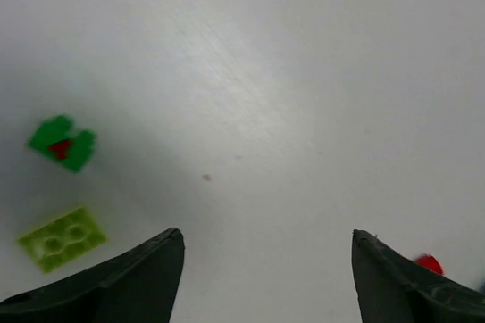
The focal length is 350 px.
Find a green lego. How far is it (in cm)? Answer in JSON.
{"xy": [64, 239], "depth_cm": 23.3}
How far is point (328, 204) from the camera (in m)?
0.332
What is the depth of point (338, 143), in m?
0.317
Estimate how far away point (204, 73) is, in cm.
25.7
